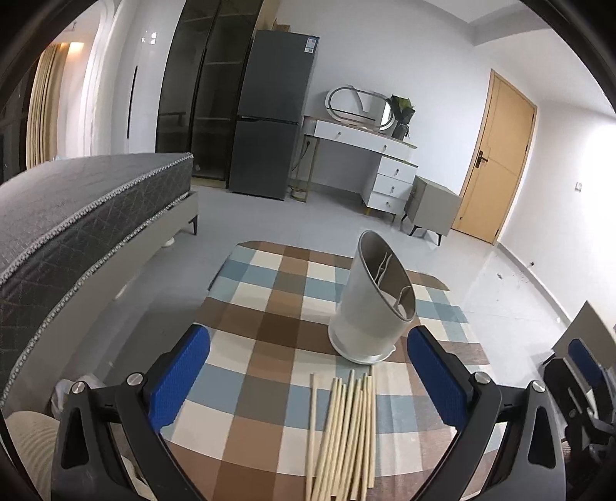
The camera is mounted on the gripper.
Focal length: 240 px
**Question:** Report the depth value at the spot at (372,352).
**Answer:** Depth: 31.7cm.

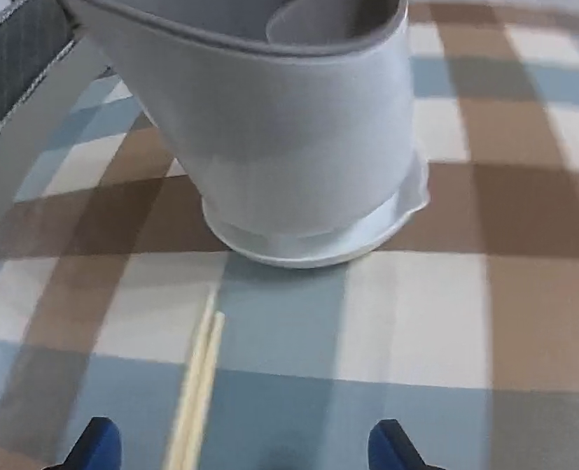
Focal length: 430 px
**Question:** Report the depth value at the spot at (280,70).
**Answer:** Depth: 11.6cm.

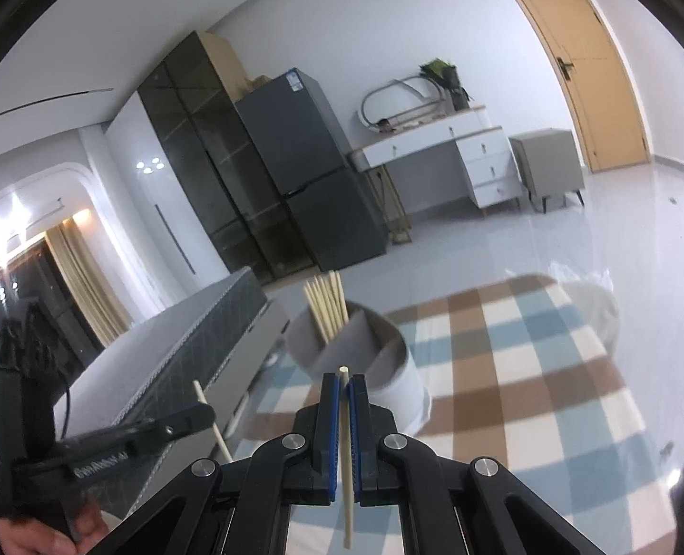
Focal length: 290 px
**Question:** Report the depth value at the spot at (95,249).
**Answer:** Depth: 316.0cm.

